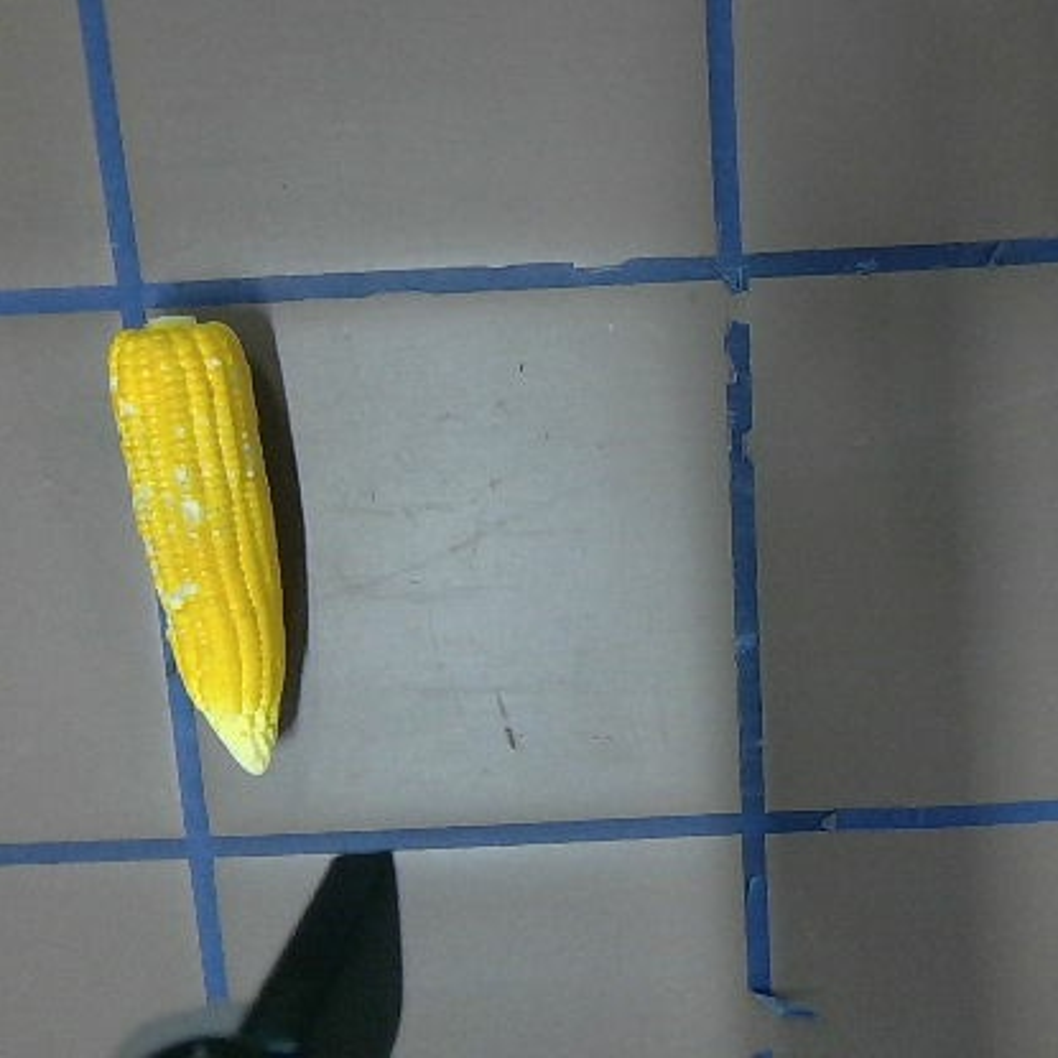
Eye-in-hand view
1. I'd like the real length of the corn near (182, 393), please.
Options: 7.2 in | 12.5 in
7.2 in
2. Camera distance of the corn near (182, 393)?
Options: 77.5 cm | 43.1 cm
43.1 cm
